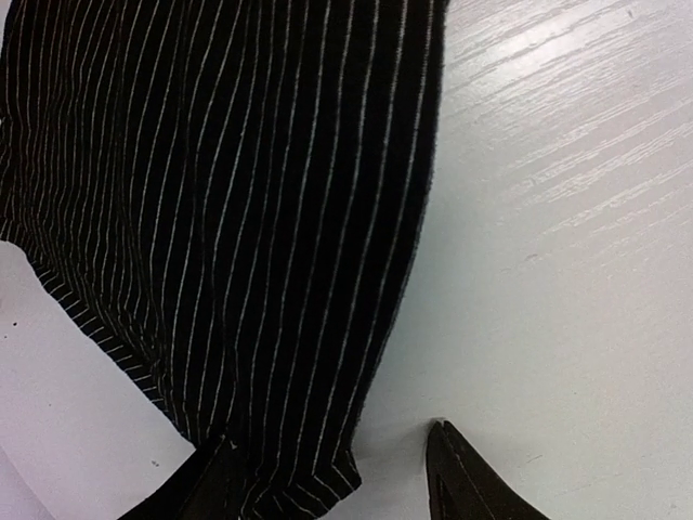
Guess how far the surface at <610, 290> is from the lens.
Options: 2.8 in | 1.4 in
2.8 in

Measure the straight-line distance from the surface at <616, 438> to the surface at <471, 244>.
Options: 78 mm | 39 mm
78 mm

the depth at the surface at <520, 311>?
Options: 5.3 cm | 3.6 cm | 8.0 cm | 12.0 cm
8.0 cm

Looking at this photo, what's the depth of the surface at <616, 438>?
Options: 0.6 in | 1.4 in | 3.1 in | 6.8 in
3.1 in

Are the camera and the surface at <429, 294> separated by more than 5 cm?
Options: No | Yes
Yes

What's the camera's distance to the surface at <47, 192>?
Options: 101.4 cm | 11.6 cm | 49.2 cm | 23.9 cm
11.6 cm

